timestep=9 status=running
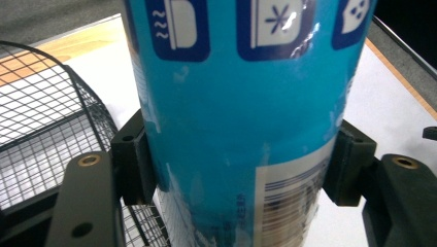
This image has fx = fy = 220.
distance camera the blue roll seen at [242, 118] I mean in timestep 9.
5.3 centimetres
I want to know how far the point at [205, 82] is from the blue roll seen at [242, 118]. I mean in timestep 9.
1.2 centimetres
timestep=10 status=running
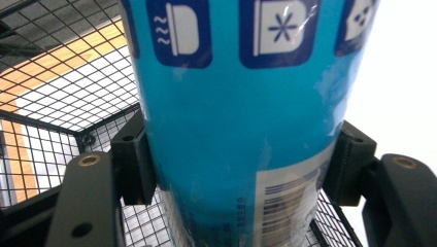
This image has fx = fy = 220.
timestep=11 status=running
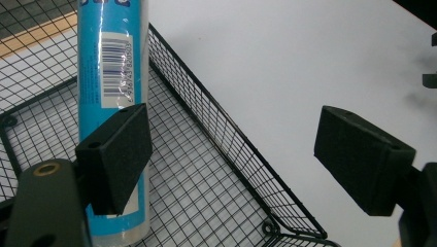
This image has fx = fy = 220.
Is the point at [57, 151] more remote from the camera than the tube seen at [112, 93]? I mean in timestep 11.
yes
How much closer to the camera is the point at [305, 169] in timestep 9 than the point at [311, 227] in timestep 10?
15.8 centimetres
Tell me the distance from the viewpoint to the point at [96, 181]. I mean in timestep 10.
6.3 centimetres
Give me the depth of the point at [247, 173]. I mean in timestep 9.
6.1 centimetres
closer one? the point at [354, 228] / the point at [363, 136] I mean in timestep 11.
the point at [363, 136]
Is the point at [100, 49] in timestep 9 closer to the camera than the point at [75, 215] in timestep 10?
no
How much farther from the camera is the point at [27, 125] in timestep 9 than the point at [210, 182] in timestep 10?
22.7 centimetres
